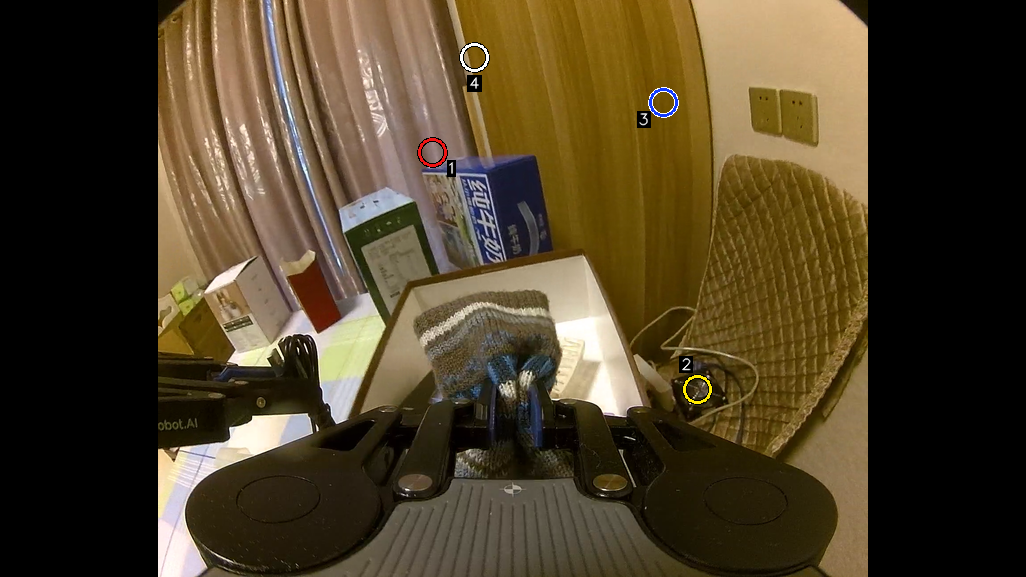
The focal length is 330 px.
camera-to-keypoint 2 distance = 64.9 centimeters
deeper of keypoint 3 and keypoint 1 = keypoint 1
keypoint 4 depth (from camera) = 46.7 centimeters
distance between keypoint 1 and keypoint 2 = 131.0 centimeters
